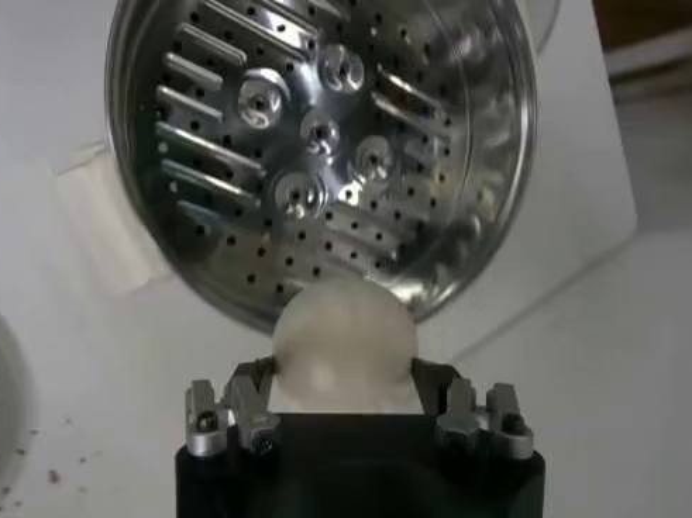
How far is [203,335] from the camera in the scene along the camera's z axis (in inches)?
19.28

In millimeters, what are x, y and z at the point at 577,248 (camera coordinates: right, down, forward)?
(343, -16, 703)

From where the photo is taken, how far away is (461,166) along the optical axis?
409 mm

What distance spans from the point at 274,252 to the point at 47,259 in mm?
236

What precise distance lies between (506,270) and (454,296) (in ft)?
1.120

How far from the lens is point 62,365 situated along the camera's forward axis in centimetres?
43.6

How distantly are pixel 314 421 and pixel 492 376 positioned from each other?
0.479 meters

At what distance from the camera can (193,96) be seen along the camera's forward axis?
31.8 centimetres

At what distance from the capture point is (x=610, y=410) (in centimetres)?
46.4

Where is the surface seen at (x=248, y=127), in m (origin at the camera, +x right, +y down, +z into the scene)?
(-0.072, -0.097, 0.336)

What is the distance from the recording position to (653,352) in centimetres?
50.2

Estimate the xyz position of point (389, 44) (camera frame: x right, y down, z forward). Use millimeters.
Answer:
(35, -175, 377)

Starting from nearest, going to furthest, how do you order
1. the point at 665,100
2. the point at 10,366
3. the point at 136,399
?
the point at 10,366 → the point at 136,399 → the point at 665,100

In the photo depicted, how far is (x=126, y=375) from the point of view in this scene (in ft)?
1.513

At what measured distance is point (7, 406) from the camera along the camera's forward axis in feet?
1.376

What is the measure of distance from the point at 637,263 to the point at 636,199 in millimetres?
207

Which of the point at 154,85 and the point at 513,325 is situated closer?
the point at 154,85

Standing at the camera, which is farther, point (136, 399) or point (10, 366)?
point (136, 399)

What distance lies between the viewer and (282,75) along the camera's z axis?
13.50 inches

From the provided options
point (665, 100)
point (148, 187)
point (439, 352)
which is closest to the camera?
point (148, 187)

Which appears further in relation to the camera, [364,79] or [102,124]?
[102,124]

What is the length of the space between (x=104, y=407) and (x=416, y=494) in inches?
17.08

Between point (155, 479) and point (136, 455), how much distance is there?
0.036 meters
